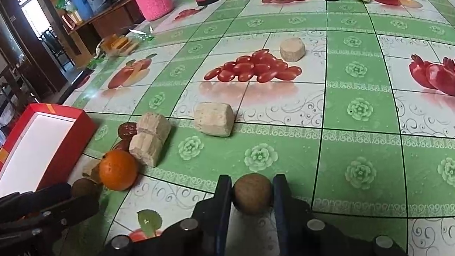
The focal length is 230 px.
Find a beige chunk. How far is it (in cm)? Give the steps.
Pixel: (212, 117)
Edges: (194, 116), (233, 121)
Size in the image = √((233 − 194)² + (121 − 116)²) = 39 px
Actual size ≈ 2.9 cm
Depth = focal length × actual size ÷ size in the image = 230 × 2.9 ÷ 39 = 17.1 cm
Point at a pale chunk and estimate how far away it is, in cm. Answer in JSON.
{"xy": [145, 146], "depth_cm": 15.7}
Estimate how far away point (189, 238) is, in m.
0.071
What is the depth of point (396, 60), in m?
0.179
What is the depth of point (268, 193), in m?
0.115
